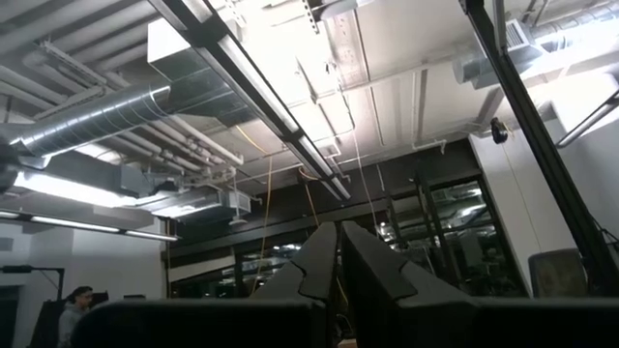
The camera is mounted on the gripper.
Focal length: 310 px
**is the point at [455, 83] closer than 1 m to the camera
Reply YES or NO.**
NO

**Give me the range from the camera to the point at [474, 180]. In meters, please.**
4.13 m

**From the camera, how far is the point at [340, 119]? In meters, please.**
3.50 m

